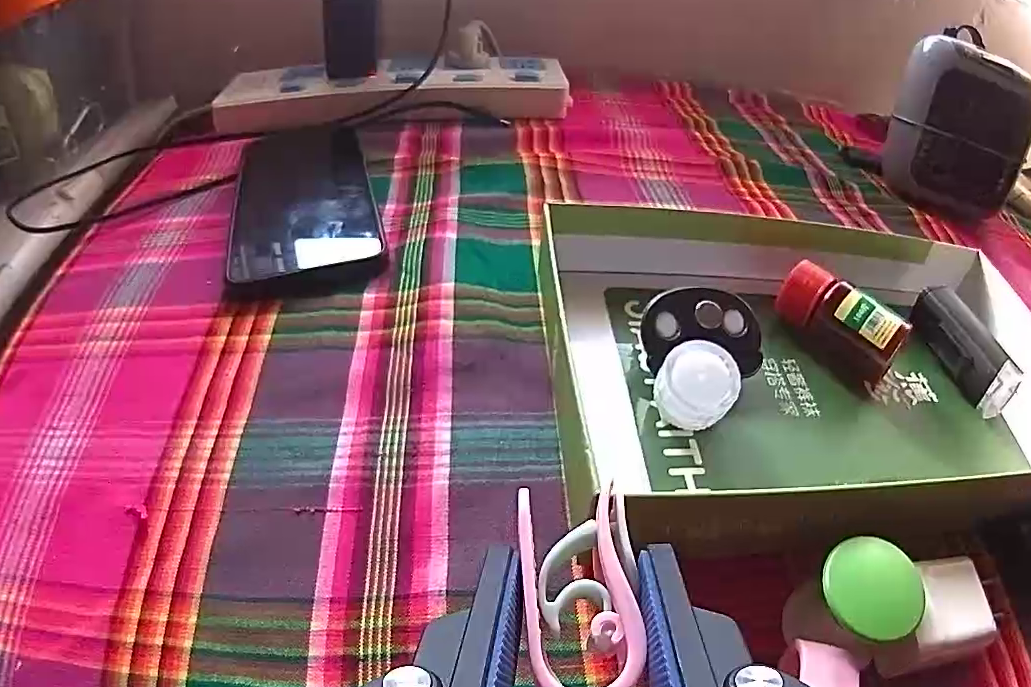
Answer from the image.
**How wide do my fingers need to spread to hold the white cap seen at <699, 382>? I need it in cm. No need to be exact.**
roughly 3cm

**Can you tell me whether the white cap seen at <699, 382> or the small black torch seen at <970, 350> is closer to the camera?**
Should be the white cap.

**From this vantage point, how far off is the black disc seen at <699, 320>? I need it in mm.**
About 219mm.

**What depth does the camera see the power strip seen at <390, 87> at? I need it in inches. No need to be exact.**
It's about 14in away.

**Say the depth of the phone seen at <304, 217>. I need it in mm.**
It's about 267mm away.

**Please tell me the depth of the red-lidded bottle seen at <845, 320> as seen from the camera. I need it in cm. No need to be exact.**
Somewhere near 23cm.

